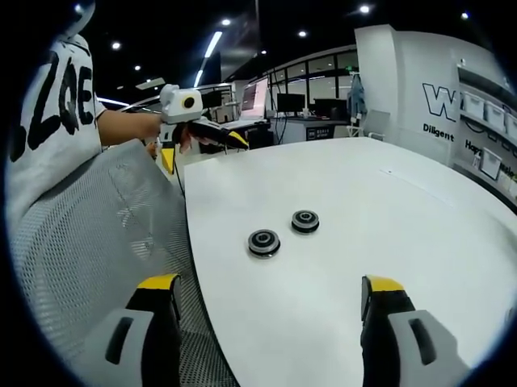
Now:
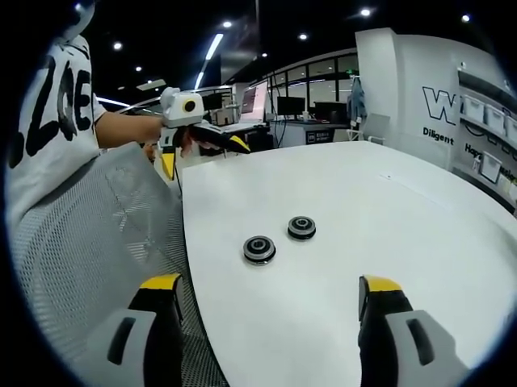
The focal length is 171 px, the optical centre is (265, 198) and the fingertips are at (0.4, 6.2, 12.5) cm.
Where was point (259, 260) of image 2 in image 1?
[263, 254]
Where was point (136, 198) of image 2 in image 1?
[138, 196]
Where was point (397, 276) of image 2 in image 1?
[398, 272]
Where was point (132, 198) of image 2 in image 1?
[135, 196]
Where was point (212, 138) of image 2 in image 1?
[211, 134]
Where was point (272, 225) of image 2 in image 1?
[276, 219]
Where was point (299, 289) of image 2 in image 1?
[303, 282]
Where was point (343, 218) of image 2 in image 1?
[345, 212]
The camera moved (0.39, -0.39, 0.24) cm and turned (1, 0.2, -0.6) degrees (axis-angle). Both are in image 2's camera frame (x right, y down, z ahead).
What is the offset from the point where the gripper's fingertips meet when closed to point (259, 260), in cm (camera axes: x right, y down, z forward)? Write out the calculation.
In image 1: (263, 254)
Lens distortion: small
Without the rotation = (263, 254) rotated by (-1, -0.2, 0.6) degrees = (262, 257)
Shift in x = 262 - 259 = 3 px, too small to triangulate
Depth by eye ~ 21.0 cm
Right of the camera ~ -0.8 cm
Down from the camera ~ 8.1 cm
Offset = (right, down, depth) - fingertips = (-0.8, 8.1, 21.0) - (0.4, 6.2, 12.5) = (-1.2, 1.9, 8.5) cm
Between the fingers? no
